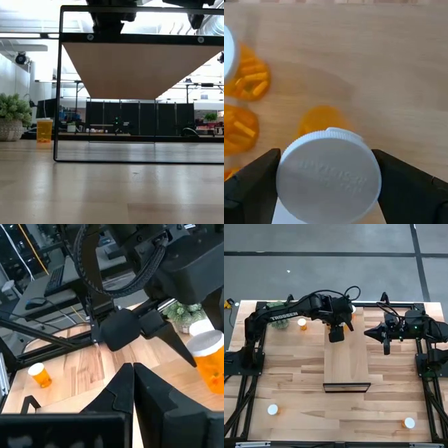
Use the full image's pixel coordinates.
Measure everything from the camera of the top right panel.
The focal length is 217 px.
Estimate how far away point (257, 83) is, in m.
0.17
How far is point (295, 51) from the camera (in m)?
0.17
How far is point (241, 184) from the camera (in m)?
0.07
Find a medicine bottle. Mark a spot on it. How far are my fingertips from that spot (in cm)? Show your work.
Where the fingertips would meet: at (329, 159), depth ≈ 11.0 cm
Medicine bottle: at (328, 175), depth ≈ 8.9 cm
Forward = object depth - fingertip depth = 8.9 - 11.0 = -2.1 cm
Right of the fingertips ≈ -0.3 cm
Down from the fingertips ≈ 0.3 cm
Total distance = √(forward² + right² + down²) = √((-2.1)² + (-0.3)² + 0.3²) = 2.1 cm
